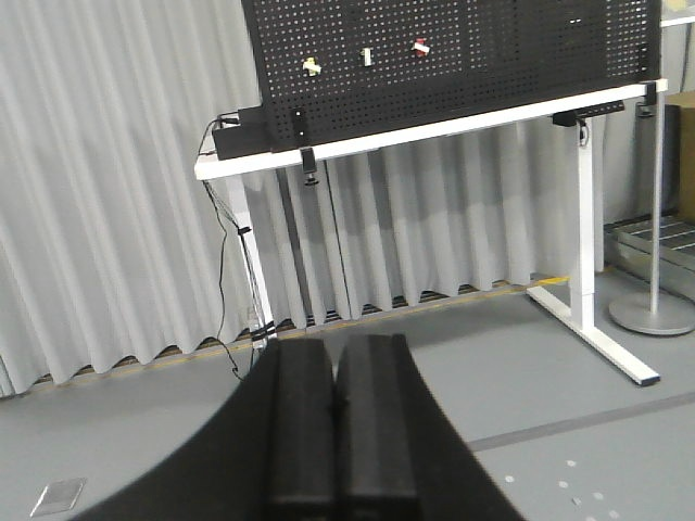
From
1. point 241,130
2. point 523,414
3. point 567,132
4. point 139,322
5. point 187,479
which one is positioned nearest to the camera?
point 187,479

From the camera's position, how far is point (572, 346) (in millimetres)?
1785

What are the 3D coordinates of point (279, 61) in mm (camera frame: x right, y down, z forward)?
(-121, -389, 1180)

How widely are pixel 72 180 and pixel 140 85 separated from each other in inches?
16.42

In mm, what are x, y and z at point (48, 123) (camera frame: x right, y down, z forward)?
(-989, -397, 1860)

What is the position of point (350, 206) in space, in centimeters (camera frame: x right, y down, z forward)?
(5.9, -11.9, 204.2)

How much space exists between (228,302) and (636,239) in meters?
1.62

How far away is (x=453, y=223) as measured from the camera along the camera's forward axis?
215.6cm

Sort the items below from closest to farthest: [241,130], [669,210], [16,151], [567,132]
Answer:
[241,130] → [567,132] → [16,151] → [669,210]

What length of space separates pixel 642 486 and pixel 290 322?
1321mm

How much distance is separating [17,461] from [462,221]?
1746 millimetres

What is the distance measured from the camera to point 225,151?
4.117ft

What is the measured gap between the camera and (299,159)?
123.4 cm

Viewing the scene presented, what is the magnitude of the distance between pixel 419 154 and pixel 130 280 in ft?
3.91

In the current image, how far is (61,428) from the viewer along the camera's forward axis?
1799mm

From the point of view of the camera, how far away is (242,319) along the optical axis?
217.8 centimetres

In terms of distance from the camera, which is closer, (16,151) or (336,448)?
(336,448)

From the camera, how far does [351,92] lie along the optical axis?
1.23 m

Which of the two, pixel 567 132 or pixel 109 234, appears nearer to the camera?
pixel 567 132

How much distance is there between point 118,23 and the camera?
1.78 metres

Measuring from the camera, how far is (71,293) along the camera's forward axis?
6.502 feet

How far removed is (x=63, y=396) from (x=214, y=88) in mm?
1254
